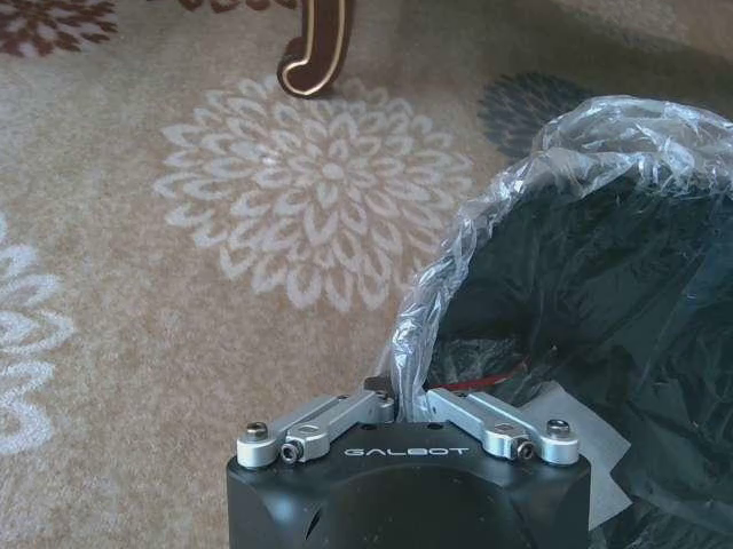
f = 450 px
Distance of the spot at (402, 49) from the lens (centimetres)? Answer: 83.6 centimetres
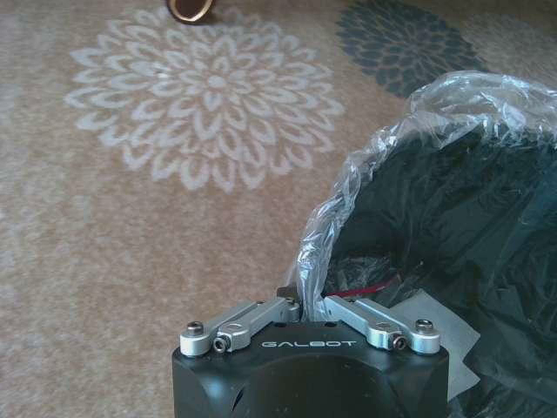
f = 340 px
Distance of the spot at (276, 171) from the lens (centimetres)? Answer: 52.1 centimetres
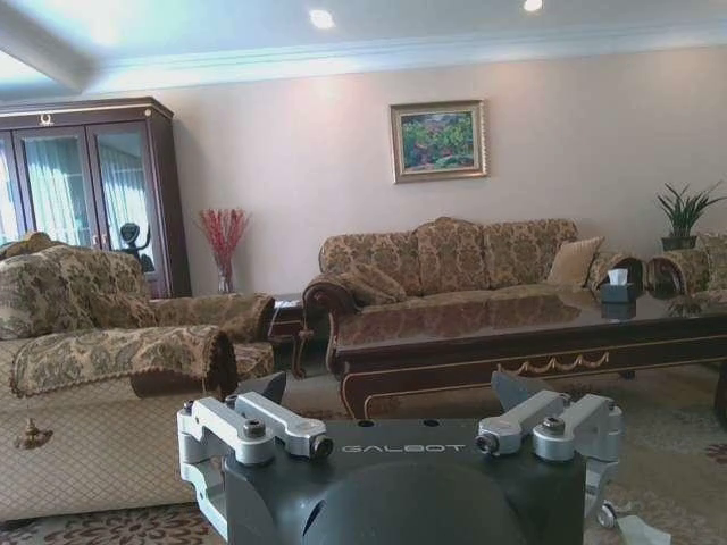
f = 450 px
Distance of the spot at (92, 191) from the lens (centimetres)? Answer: 324.9 centimetres
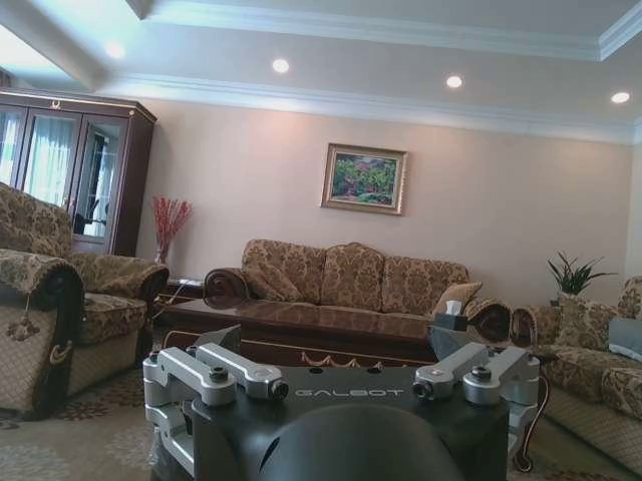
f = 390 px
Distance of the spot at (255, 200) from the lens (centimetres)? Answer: 388.6 centimetres
